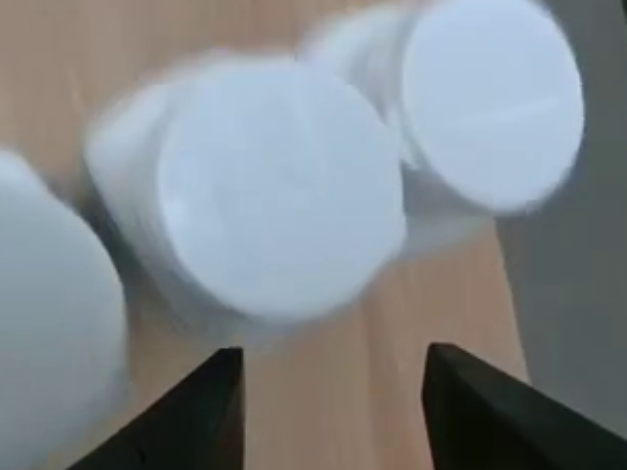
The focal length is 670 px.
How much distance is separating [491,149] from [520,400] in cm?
4.6

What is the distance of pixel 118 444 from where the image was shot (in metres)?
0.070

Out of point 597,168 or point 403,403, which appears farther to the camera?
point 597,168

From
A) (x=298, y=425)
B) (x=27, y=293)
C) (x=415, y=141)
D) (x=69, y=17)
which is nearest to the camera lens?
(x=27, y=293)

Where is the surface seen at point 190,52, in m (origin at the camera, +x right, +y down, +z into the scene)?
(-0.033, -0.048, 0.179)

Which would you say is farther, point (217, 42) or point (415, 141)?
point (217, 42)

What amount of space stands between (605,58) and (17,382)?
158.8 centimetres

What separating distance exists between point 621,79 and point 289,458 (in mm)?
1522

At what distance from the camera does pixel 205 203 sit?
0.090m

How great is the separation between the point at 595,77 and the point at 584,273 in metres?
0.413

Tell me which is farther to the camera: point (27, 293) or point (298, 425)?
point (298, 425)

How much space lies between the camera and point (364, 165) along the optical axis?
0.334 feet

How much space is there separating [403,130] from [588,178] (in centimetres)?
144.1

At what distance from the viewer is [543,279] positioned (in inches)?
53.78

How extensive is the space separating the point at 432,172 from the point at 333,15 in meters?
0.104

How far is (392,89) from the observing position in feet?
0.359

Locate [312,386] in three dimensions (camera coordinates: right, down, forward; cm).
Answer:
(-0.1, 4.3, 18.9)

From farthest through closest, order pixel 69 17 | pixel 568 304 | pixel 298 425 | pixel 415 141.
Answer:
pixel 568 304
pixel 298 425
pixel 69 17
pixel 415 141

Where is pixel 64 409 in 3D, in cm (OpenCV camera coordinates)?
(-3.1, 2.2, 8.1)

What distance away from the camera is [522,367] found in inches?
8.79

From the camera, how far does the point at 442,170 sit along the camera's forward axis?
111 millimetres

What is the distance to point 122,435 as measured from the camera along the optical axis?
0.072 m

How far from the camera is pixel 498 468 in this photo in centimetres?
7.7
